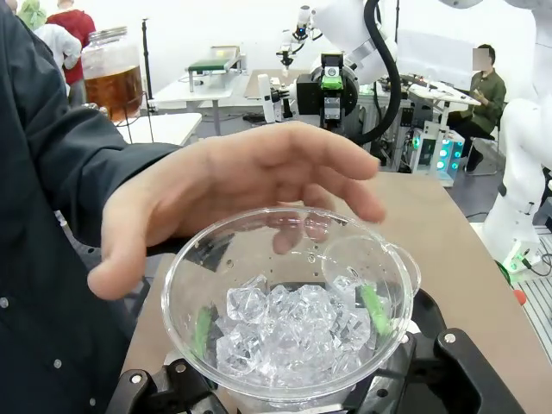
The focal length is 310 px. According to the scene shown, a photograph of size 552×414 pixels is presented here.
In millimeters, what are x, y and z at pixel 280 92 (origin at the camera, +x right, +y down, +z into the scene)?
(6, -185, 462)

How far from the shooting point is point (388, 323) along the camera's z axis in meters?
0.110

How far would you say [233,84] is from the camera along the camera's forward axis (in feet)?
7.507

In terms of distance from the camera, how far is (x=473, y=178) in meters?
2.647

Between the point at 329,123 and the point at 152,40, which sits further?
the point at 152,40

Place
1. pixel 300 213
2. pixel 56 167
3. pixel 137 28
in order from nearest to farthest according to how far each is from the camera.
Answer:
pixel 300 213 → pixel 56 167 → pixel 137 28

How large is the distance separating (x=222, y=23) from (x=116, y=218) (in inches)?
129.17

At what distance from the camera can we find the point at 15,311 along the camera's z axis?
0.226 meters

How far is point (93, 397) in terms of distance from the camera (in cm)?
29.8

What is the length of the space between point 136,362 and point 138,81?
704 mm

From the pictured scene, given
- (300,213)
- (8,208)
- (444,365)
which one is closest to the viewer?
(444,365)

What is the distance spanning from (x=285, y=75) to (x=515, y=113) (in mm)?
2113

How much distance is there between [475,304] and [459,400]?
0.411 metres

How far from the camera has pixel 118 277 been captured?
134mm

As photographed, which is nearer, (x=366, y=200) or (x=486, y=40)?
(x=366, y=200)

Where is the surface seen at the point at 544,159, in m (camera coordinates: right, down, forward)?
(0.556, -0.108, 0.470)

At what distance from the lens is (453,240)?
52.8 centimetres

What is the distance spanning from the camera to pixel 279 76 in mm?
2353

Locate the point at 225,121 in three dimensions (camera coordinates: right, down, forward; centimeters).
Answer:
(-59.7, -106.4, 352.7)

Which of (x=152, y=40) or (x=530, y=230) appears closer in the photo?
(x=530, y=230)

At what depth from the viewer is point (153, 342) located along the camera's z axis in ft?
1.174

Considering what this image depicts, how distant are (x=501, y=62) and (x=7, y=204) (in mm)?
4100

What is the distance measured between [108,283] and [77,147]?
0.198 metres
